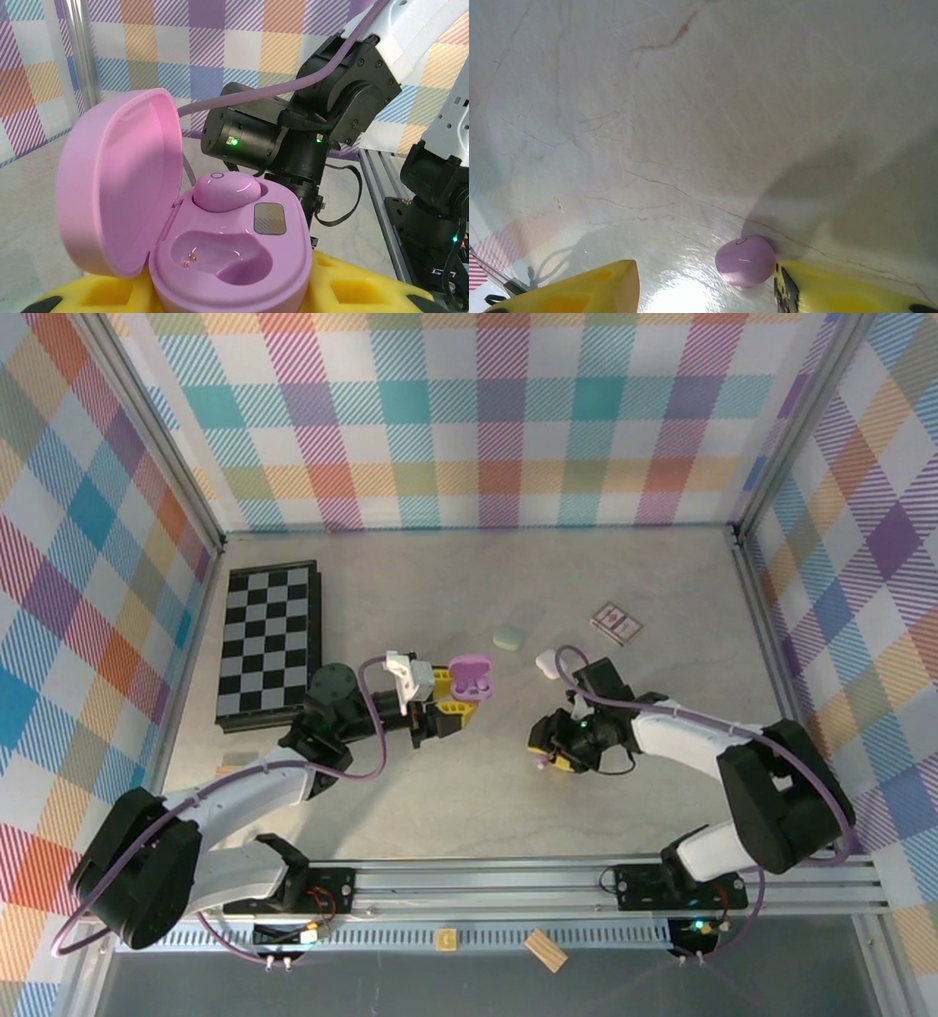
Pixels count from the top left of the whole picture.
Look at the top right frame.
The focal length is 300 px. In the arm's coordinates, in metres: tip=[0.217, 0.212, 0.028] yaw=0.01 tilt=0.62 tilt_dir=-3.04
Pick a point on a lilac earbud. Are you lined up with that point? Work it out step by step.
Lilac earbud: at (745, 262)
Going straight down, the gripper lands at: (723, 255)
Offset right in the picture ≈ 0.008 m
Offset up in the picture ≈ 0.003 m
Picture right, in the arm's axes = (cos(yaw), sin(yaw)) = (cos(0.01), sin(0.01)) = (1.000, 0.010)
Picture up, in the arm's axes = (-sin(yaw), cos(yaw)) = (-0.010, 1.000)
Move = offset right · picture right + offset up · picture up = 0.008 · (1.000, 0.010) + 0.003 · (-0.010, 1.000) = (0.008, 0.003) m
New position = tip + move = (0.217, 0.212) + (0.008, 0.003) = (0.225, 0.215) m
Distance to move = √(0.008² + 0.003²) = 0.009 m
Lined up (within 0.02 m)? 0.009 < 0.02, so yes
